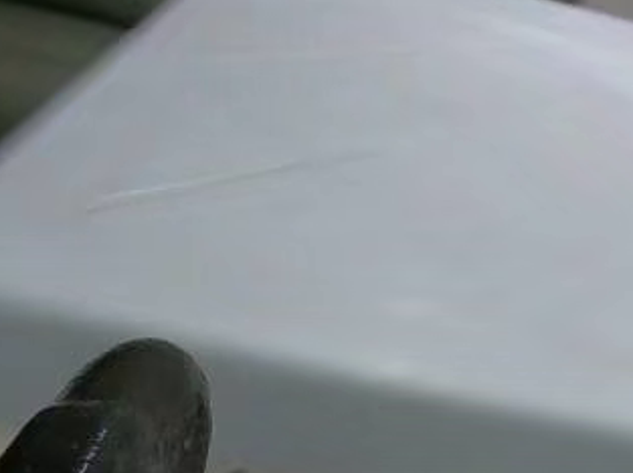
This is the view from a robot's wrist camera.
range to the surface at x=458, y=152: 39 cm.
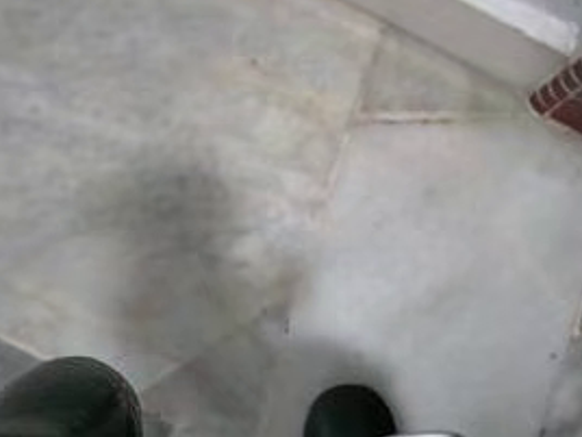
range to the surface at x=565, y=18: 56 cm.
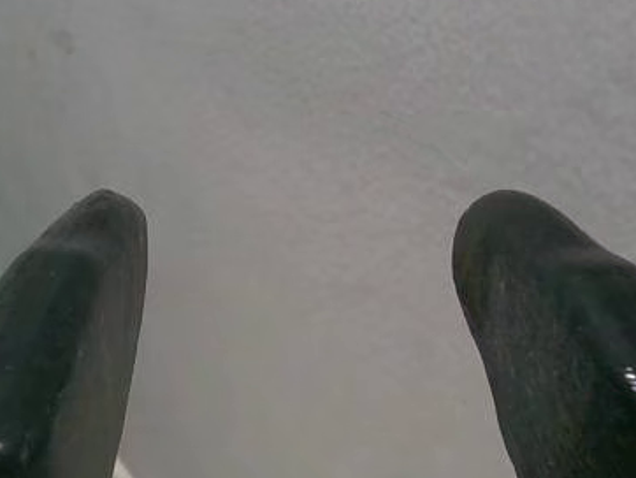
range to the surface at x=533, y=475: 8 cm.
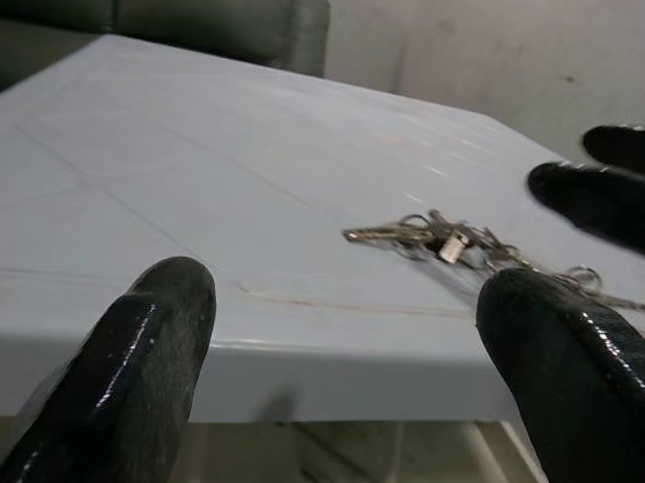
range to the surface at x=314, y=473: 96 cm.
